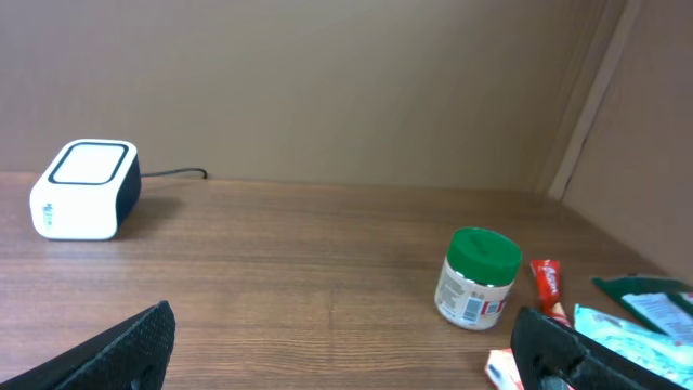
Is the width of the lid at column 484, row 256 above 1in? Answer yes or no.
yes
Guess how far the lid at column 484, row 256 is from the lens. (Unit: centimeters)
approx. 33.1cm
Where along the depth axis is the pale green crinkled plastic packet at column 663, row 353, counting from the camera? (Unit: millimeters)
approx. 323mm
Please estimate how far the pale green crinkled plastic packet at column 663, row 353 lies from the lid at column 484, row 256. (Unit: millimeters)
approx. 185mm
